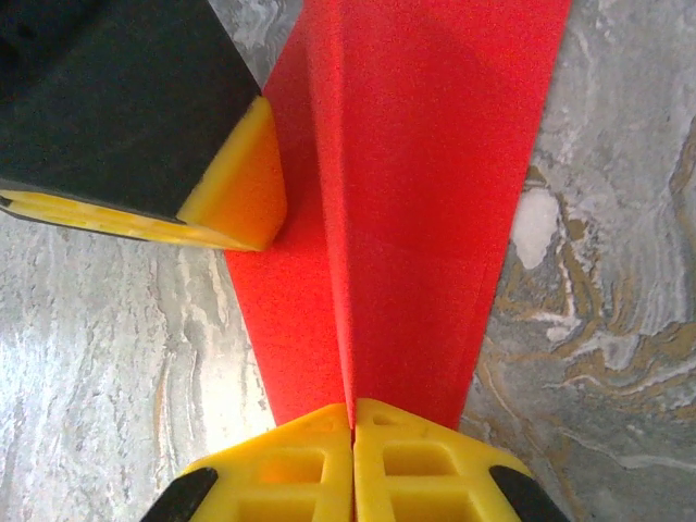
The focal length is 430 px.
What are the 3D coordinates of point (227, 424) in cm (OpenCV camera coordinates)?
(-3.3, 4.4, 11.4)

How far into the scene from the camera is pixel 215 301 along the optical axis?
0.129 m

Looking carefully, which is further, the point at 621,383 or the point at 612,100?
the point at 612,100

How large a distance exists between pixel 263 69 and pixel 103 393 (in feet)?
0.412

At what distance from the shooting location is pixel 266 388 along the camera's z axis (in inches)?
4.46

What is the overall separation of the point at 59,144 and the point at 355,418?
73mm

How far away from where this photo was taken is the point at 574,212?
10.4 cm

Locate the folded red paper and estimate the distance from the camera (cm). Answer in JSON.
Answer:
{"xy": [413, 196], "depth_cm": 11.9}

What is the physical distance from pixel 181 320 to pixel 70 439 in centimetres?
5.0

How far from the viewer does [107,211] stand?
0.293 feet

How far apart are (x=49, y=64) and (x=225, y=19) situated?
0.418ft

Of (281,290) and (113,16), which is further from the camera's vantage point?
(281,290)

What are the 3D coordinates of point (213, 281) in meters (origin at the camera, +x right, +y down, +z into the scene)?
(-0.042, 0.006, 0.132)

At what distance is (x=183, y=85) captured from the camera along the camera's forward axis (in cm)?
8.7

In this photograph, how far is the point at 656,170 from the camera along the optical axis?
10.1 cm

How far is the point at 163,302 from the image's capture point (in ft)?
0.446

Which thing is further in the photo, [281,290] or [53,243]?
[53,243]

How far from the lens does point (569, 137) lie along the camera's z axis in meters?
0.111
